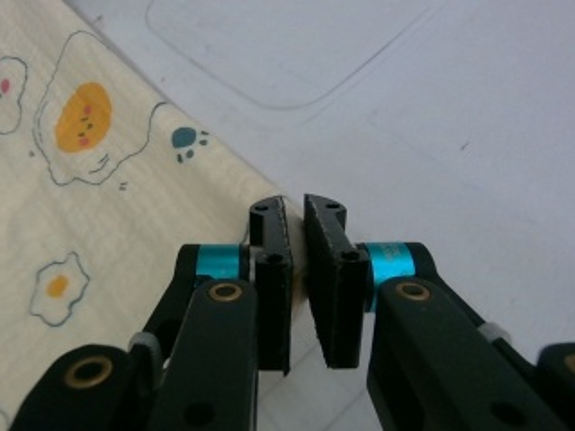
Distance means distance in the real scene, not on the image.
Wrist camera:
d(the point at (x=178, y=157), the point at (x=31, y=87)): 12.1 centimetres
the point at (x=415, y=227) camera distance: 14.3 centimetres
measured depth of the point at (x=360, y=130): 16.6 centimetres
